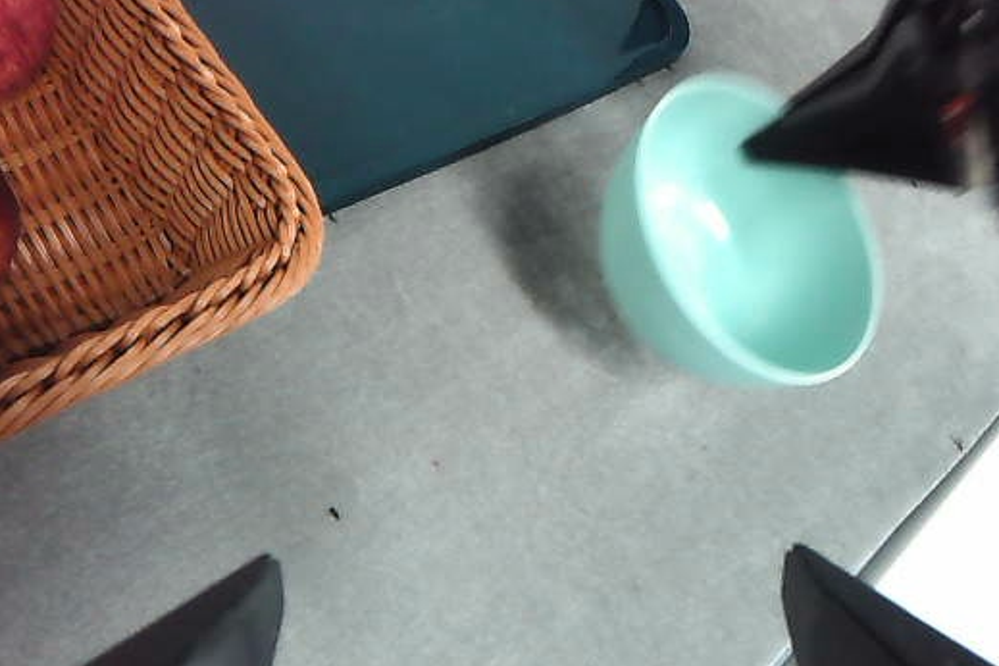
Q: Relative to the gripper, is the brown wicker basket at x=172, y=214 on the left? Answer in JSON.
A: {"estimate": true}
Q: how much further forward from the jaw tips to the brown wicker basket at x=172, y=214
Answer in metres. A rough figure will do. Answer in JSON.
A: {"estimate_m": 0.21}
